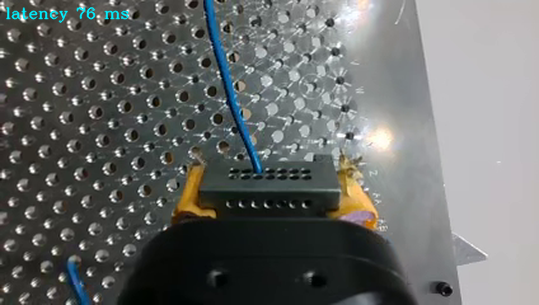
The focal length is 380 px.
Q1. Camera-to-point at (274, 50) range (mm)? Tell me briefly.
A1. It's roughly 263 mm from the lens.

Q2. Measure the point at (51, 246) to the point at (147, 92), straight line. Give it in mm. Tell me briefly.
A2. Estimated: 129 mm.

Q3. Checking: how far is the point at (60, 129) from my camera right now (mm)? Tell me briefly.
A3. 262 mm.

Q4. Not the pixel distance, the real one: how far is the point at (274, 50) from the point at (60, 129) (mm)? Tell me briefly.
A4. Close to 156 mm.

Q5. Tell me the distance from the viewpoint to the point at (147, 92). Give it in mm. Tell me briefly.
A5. Roughly 262 mm.

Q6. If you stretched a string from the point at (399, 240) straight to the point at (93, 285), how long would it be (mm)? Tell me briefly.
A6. Close to 225 mm.

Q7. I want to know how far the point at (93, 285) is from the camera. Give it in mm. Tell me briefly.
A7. 275 mm.

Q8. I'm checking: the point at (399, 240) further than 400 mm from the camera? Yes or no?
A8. No.

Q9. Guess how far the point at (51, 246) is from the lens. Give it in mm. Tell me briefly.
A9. Depth: 270 mm.

